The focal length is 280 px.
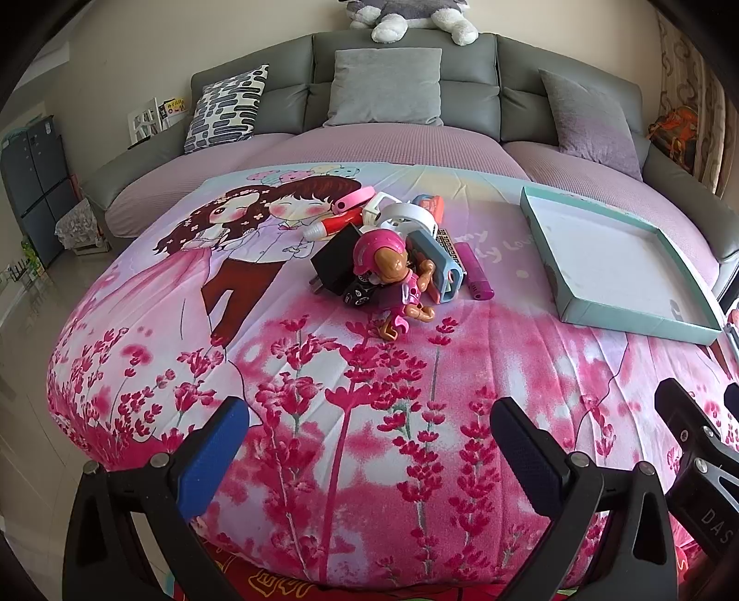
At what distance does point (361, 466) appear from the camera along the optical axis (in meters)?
0.145

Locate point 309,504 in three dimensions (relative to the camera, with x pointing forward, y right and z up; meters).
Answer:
(0.130, -0.033, -0.103)

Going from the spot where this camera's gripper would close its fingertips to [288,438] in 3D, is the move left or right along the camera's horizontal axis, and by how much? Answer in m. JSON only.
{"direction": "left", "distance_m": 0.048}

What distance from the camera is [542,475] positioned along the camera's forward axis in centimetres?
6.3

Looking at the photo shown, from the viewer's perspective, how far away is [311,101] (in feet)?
2.998

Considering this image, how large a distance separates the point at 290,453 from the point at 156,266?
0.323 metres

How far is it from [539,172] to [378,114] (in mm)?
541

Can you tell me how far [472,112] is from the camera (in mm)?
789

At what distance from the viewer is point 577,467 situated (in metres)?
0.057

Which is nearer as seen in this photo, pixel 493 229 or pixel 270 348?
pixel 270 348

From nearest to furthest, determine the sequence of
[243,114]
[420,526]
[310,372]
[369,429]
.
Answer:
[420,526], [369,429], [310,372], [243,114]

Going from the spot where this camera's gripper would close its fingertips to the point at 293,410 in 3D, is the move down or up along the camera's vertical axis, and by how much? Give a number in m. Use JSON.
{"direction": "down", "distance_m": 0.024}

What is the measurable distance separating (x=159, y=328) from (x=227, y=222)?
199 millimetres

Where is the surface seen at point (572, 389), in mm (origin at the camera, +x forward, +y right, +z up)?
(163, 148, -51)

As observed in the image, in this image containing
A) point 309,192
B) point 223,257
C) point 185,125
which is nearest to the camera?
point 223,257

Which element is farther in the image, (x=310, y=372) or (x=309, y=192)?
(x=309, y=192)

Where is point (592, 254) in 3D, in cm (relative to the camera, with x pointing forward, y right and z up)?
(26.9, 28.4, 8.0)

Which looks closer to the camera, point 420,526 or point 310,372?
point 420,526

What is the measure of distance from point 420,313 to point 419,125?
81.3cm

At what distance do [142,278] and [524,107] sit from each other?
4.056 feet

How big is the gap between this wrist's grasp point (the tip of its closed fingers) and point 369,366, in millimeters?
62

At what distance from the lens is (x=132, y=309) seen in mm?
244

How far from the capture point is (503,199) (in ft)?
1.196

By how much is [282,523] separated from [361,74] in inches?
44.64

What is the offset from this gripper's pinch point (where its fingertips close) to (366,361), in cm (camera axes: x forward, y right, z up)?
(6.5, -0.1, 0.5)

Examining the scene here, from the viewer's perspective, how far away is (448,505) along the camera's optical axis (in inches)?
4.89

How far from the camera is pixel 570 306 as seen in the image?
0.197m
